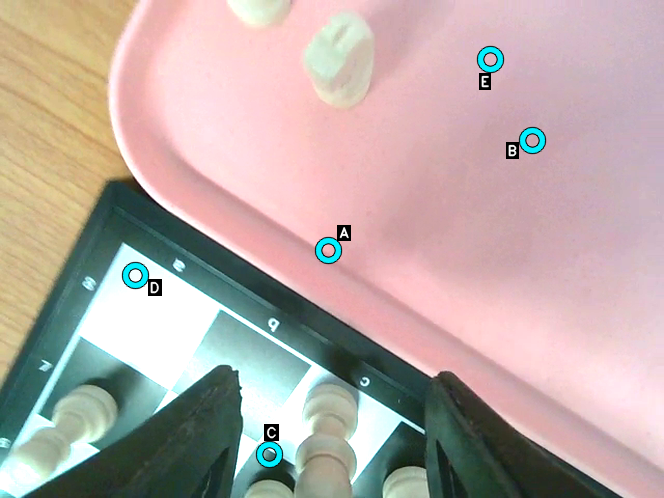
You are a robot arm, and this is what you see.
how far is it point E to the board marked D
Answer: Roughly 11.9 cm
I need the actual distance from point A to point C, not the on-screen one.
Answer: Roughly 6.6 cm
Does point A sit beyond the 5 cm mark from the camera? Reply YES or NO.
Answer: YES
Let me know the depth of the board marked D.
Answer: Roughly 11.7 cm
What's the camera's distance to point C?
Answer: Roughly 12.5 cm
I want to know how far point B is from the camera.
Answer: Roughly 11.8 cm
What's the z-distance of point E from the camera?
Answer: Roughly 11.4 cm
